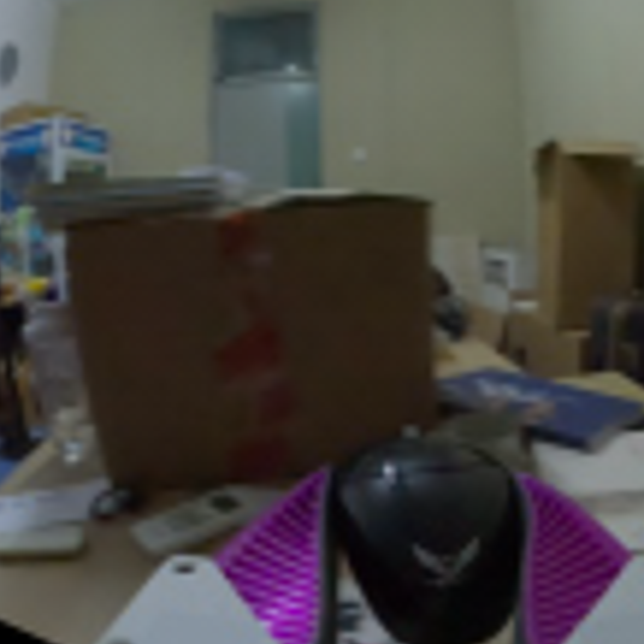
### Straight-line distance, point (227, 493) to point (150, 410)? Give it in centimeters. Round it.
13

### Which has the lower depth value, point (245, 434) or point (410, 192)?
point (245, 434)

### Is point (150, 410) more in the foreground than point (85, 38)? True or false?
true

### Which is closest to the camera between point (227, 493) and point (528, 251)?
point (227, 493)

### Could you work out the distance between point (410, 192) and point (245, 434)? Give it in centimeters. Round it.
344

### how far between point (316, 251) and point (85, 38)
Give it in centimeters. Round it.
441

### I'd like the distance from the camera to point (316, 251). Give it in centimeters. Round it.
56

